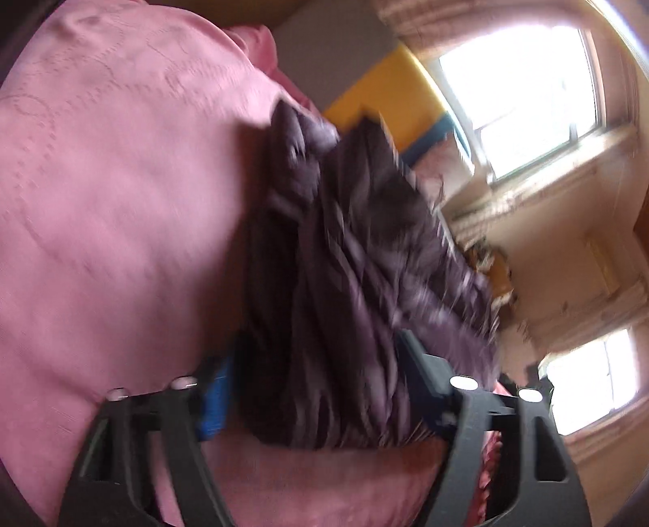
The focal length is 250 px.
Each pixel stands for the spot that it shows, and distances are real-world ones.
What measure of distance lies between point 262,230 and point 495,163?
205.6 centimetres

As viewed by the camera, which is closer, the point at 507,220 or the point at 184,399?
the point at 184,399

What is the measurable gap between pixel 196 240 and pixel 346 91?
0.964 metres

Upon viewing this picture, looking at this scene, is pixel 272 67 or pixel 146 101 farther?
pixel 272 67

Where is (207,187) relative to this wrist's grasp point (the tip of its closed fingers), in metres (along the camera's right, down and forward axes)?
(-0.082, -0.094, 0.023)

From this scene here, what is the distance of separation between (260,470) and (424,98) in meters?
1.246

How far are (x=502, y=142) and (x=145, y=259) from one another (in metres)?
2.084

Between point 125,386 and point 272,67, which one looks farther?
point 272,67

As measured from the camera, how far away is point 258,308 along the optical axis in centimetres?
13.4

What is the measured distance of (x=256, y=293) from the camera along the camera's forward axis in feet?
0.453

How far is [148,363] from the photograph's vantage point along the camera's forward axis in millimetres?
88

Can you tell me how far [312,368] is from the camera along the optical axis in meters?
0.109

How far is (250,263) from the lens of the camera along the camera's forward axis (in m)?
0.153

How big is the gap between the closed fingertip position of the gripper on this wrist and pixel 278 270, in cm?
4.8

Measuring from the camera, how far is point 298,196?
172 mm

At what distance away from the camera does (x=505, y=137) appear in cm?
127.4

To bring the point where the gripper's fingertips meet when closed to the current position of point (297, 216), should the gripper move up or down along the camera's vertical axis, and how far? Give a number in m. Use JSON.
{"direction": "up", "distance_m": 0.072}

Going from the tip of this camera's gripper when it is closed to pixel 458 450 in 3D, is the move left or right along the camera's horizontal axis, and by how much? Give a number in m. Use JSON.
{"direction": "right", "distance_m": 0.036}

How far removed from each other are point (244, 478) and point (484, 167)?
81.36 inches

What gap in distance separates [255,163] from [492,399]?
0.232 meters

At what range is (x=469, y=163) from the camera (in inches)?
41.76

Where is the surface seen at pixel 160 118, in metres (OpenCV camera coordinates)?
(-0.130, -0.121, 0.136)

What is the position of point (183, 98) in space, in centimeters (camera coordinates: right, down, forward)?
(-13.0, -15.9, 16.0)

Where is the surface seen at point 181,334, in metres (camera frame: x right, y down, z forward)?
(-0.071, 0.032, 0.107)

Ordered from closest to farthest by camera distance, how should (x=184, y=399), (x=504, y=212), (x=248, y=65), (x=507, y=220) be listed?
(x=184, y=399) → (x=248, y=65) → (x=504, y=212) → (x=507, y=220)

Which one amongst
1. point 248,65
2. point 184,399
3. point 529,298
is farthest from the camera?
point 529,298

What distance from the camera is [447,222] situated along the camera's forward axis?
1.807 m
